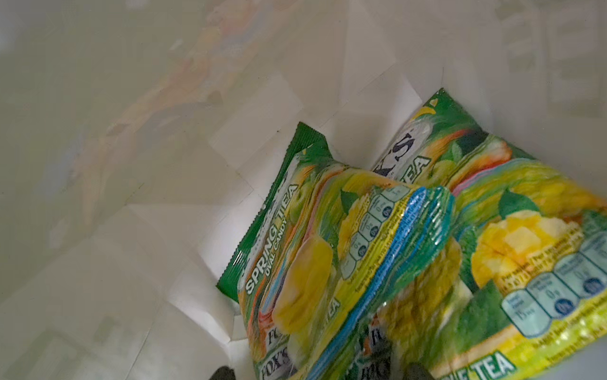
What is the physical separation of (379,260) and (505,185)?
0.183ft

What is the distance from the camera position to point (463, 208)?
0.412 ft

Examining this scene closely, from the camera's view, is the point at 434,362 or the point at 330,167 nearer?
the point at 434,362

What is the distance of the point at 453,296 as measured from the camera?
0.374 feet

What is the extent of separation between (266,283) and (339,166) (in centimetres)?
8.1

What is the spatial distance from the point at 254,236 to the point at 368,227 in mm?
123

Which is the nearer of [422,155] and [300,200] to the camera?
[422,155]

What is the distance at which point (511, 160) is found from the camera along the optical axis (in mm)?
126

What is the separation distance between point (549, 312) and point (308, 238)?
0.110m

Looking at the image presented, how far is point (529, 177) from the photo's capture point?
0.117 metres

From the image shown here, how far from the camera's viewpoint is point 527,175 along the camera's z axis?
0.387 feet

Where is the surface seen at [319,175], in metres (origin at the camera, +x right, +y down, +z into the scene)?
(0.010, -0.007, 0.188)

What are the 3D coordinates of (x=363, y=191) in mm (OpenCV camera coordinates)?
(28, 1, 147)

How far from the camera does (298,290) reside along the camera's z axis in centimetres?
16.6

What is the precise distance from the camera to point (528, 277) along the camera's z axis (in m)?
0.099

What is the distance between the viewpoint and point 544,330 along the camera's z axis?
9.1cm

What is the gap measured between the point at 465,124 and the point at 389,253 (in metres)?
0.075

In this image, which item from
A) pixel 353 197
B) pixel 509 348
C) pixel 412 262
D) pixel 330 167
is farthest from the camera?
pixel 330 167

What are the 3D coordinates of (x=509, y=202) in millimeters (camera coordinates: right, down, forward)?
(77, 5, 115)

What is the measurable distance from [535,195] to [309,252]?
10.3 cm

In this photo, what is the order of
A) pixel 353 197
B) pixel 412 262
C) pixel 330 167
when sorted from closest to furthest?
1. pixel 412 262
2. pixel 353 197
3. pixel 330 167

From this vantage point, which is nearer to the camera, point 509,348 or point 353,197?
point 509,348

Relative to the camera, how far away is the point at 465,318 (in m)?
0.107
